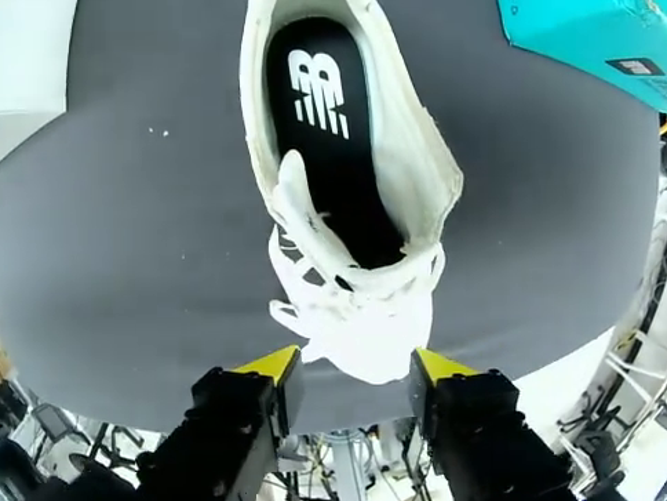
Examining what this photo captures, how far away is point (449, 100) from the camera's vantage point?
19.5 centimetres

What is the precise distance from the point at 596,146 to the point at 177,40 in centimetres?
42.9

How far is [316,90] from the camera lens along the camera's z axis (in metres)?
0.15

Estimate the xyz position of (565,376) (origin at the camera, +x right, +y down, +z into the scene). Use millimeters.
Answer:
(1777, 1002, 1577)

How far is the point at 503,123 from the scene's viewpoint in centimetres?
20.4

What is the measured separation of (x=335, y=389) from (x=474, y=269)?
18.6cm

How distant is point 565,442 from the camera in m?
2.05

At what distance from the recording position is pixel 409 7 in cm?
16.5

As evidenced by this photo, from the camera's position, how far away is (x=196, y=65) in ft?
0.56

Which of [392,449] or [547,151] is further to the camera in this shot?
[392,449]

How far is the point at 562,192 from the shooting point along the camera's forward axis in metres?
0.23

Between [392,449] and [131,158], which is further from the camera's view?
[392,449]

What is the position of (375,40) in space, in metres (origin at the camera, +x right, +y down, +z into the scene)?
(0.017, -0.093, 0.104)

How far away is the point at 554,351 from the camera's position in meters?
0.32

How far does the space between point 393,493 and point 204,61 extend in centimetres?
253.6

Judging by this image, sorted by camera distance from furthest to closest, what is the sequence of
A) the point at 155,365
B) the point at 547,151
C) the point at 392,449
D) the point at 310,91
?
the point at 392,449 → the point at 155,365 → the point at 547,151 → the point at 310,91

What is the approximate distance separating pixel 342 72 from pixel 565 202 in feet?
0.86

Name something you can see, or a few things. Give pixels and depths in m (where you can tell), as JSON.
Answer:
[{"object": "laces", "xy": [328, 297]}, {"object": "tongue", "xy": [301, 196]}, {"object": "black insole", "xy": [328, 129], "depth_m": 0.163}]
